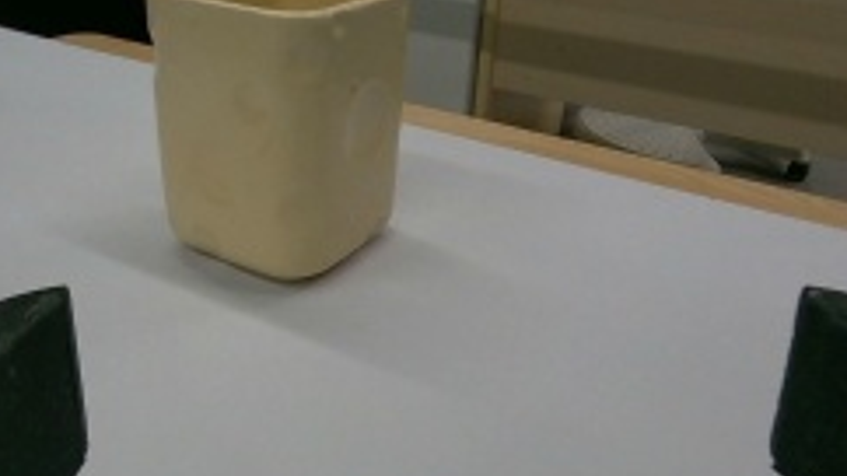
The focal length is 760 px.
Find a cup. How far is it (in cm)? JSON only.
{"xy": [281, 36], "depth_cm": 25.4}
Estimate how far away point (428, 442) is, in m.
0.234
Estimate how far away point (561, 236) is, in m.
0.358
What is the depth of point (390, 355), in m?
0.272
